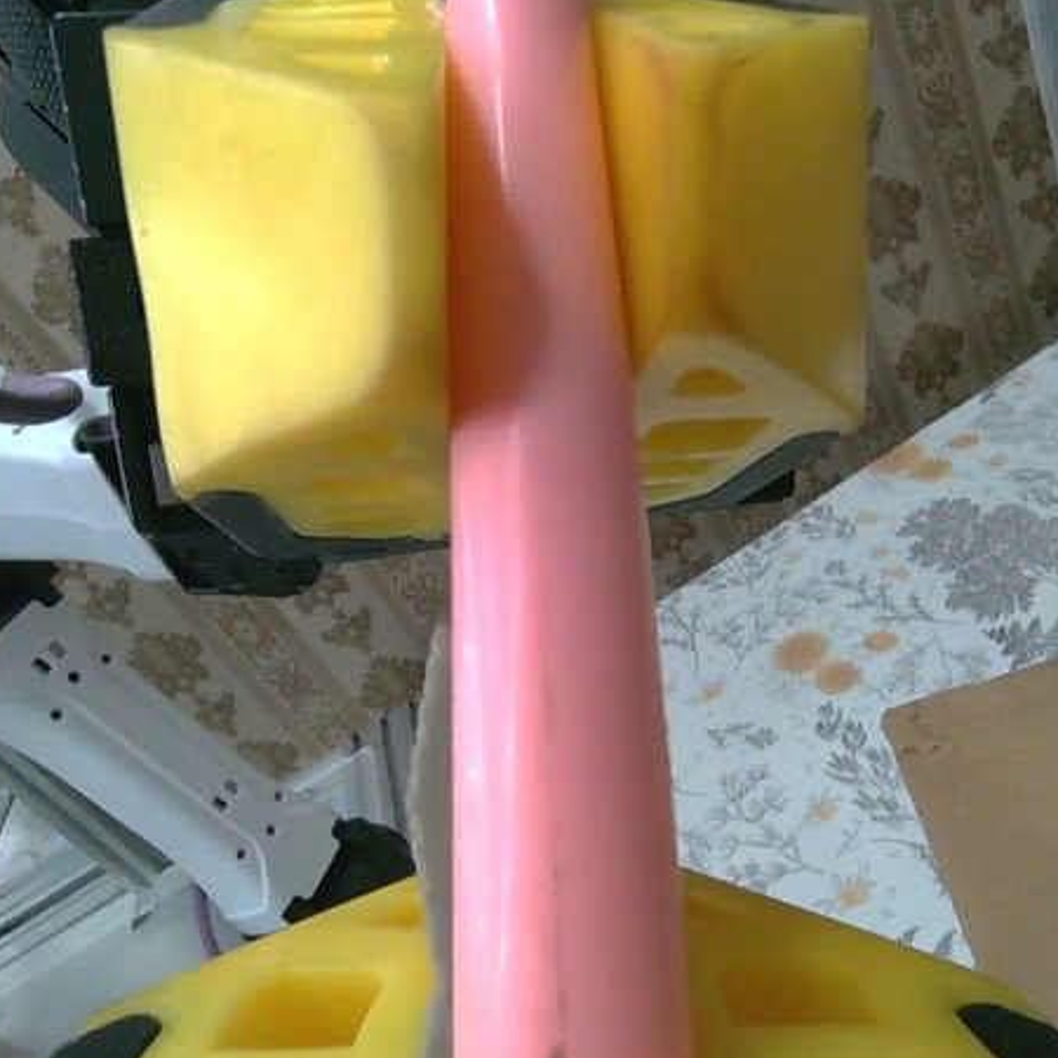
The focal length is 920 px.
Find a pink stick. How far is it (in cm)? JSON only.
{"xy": [572, 998], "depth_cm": 4.7}
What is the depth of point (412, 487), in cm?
7.6
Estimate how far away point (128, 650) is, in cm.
75.0
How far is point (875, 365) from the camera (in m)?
0.818
